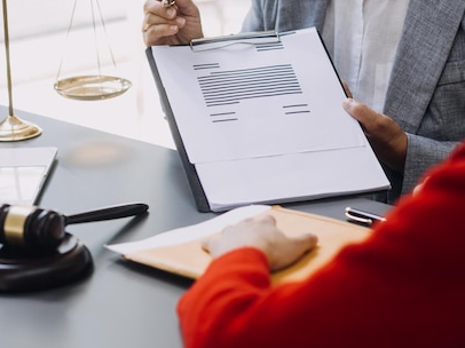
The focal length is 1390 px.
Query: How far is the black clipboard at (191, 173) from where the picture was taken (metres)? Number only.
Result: 1.70
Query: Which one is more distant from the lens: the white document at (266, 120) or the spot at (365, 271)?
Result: white document at (266, 120)
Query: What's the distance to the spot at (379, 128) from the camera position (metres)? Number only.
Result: 1.83
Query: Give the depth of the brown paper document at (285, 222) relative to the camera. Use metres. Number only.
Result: 1.57
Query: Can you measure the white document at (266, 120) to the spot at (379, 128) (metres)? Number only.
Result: 0.17
